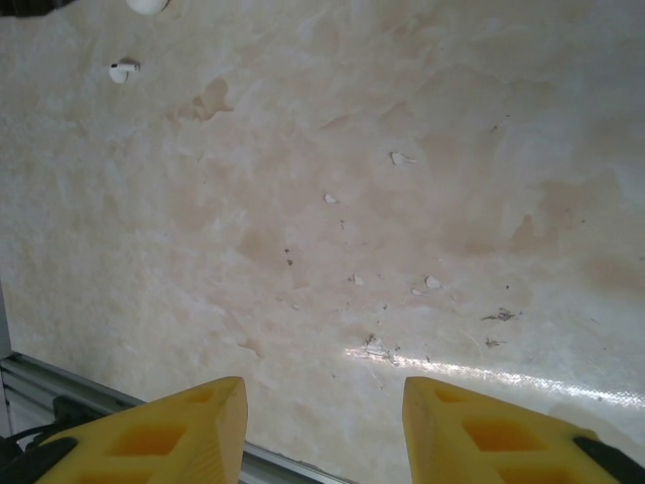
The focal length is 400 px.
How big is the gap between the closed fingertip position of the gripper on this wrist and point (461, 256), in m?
0.14

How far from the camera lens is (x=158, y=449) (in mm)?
72

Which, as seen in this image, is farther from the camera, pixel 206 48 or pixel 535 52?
pixel 206 48

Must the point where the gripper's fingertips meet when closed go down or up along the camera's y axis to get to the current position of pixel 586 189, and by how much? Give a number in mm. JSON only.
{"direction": "up", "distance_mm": 61}

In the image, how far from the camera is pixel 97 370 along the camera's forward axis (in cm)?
46.5

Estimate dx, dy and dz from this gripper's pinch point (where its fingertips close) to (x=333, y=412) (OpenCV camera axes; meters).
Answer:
(0.007, 0.081, 0.182)

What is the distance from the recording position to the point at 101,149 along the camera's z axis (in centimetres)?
39.7

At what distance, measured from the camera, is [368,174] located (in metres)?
0.24

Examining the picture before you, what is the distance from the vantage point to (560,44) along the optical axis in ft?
0.57

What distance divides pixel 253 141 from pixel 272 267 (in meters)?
0.09

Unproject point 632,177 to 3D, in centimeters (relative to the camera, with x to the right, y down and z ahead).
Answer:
(13.2, -2.9, 16.7)

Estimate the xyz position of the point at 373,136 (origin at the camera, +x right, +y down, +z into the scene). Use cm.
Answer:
(3.0, -6.4, 23.1)

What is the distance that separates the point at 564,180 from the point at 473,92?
0.06 metres

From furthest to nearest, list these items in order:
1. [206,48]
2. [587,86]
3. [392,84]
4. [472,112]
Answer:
[206,48]
[392,84]
[472,112]
[587,86]

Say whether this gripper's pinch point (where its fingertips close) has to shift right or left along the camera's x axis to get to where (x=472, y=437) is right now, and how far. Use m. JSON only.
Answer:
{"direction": "right", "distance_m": 0.026}

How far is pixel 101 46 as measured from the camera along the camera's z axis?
37.4cm

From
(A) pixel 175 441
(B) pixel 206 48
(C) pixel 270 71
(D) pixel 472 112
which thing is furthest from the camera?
(B) pixel 206 48

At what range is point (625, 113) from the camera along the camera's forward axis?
0.544 feet

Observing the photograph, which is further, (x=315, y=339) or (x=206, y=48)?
(x=206, y=48)

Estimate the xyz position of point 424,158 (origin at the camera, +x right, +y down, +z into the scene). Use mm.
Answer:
(56, -48, 216)

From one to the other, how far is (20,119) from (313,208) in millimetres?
461

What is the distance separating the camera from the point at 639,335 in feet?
0.57

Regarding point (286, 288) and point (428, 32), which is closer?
point (428, 32)

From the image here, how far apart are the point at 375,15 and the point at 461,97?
70mm

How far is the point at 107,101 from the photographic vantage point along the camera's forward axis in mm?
380

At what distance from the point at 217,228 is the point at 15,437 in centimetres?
34.4

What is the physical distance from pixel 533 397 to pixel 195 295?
263mm
